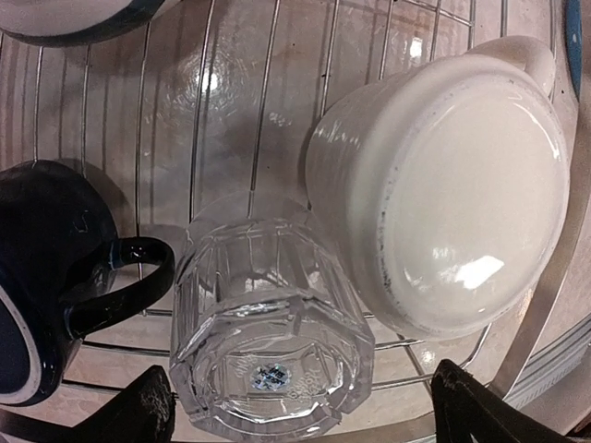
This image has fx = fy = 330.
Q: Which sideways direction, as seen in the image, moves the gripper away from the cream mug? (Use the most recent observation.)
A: left
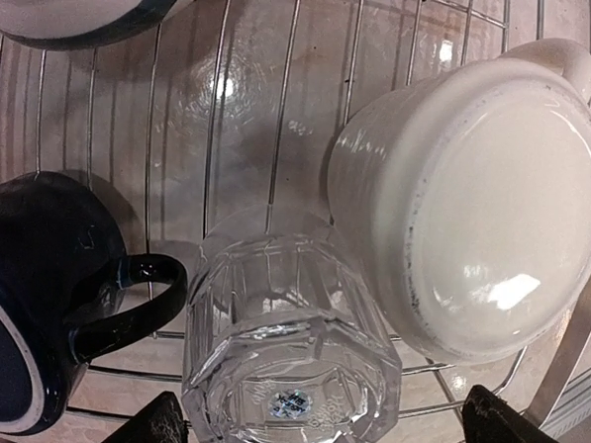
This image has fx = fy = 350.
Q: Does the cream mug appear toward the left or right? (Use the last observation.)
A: right
